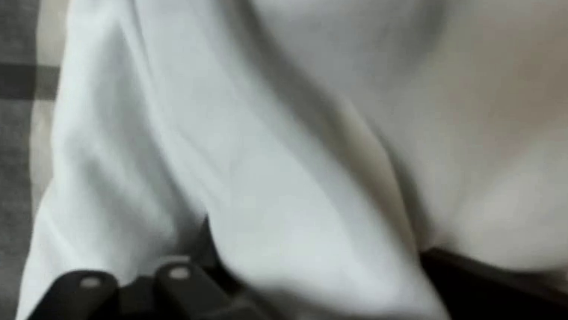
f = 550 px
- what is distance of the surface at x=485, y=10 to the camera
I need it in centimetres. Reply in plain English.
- 11.8 centimetres or so.
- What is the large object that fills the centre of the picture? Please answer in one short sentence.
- It is a piece of folded, light-coloured fabric.
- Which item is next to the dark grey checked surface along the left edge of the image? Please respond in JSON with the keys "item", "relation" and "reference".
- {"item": "white cloth", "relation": "next to", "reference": "dark grey checked surface"}
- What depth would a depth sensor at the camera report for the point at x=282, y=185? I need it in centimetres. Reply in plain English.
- The camera is 12.2 centimetres from the point at x=282, y=185.
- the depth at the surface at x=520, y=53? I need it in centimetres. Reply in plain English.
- It's roughly 12.1 centimetres from the lens.
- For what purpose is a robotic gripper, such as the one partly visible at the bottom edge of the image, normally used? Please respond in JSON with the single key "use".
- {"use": "grasping and holding objects"}
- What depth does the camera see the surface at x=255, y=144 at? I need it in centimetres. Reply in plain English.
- I'd estimate 12.1 centimetres.
